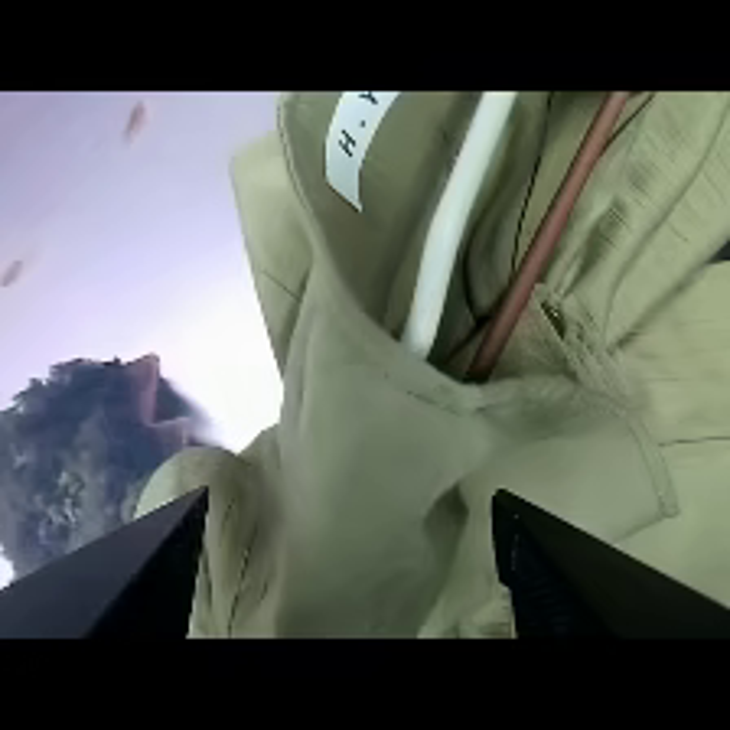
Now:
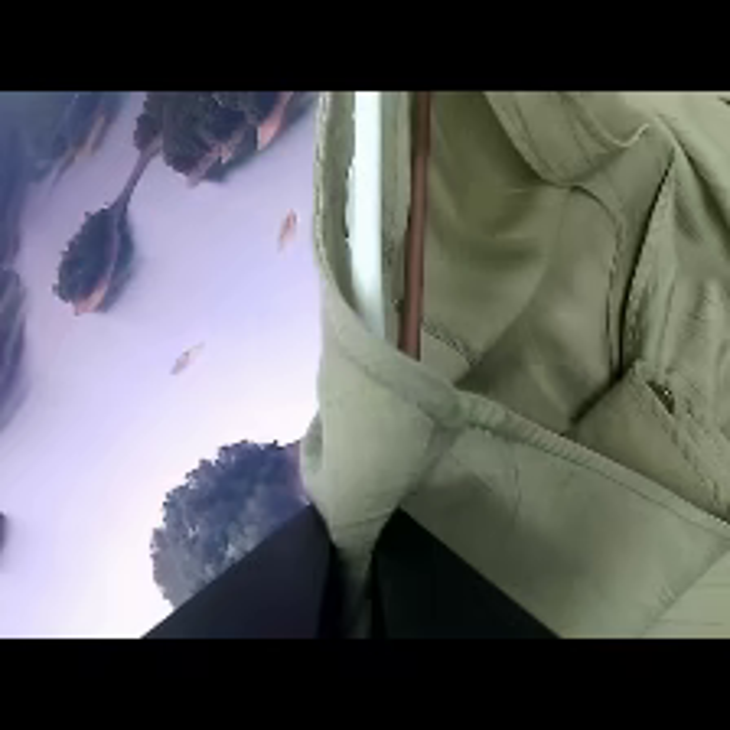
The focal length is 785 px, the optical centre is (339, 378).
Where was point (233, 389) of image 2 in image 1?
[67, 300]
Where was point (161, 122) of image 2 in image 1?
out of view
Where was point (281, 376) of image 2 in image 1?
[124, 287]
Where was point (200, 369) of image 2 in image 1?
[29, 277]
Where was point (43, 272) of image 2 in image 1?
out of view
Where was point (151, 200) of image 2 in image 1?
out of view
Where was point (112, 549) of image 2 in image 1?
out of view
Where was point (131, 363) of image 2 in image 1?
out of view
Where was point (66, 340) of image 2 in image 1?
out of view
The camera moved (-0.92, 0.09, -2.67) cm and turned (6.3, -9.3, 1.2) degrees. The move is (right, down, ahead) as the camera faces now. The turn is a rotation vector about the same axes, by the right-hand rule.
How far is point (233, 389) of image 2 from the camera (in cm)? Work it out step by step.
In image 1: (67, 300)
Lens distortion: small
With the camera's turn undone = (67, 300) rotated by (-6.3, 9.3, -1.2) degrees = (204, 392)
Disparity in x = 204 − 233 = -29 px
Pixels from centre = 204 − 339 = -135 px
Depth = (focal length × move right − pixels from centre × move ahead) / disparity = (785 × (-0.92) − (-135) × (-2.67)) / (-29) = (-722.2 − 360.45) / (-29) = -1082.65 / (-29) = 37.3 cm
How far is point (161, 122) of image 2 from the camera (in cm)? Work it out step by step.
In image 1: out of view, so can't triangulate
Depth by eye ≈ 41.7 cm
